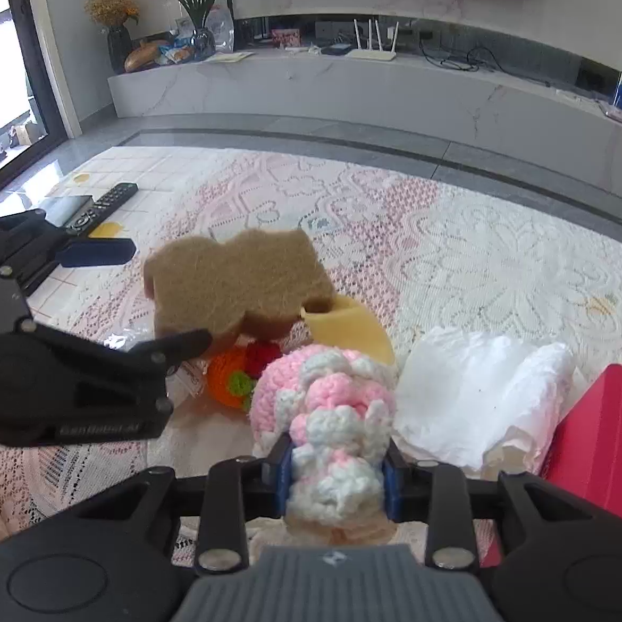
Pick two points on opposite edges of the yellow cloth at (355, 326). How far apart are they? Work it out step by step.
Physical size ≈ 6.2 cm
Edges: (302, 310), (388, 337)
Size in the image = √((388 - 302)² + (337 - 310)²) = 90 px
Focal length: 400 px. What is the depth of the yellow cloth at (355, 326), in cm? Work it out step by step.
Depth = focal length × physical size / size in the image = 400 × 6.2 / 90 = 27.6 cm
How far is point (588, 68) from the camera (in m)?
1.095
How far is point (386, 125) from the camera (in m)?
1.476
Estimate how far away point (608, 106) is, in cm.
111.0
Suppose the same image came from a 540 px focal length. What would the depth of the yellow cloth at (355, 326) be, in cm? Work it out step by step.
Depth = focal length × physical size / size in the image = 540 × 6.2 / 90 = 37.2 cm
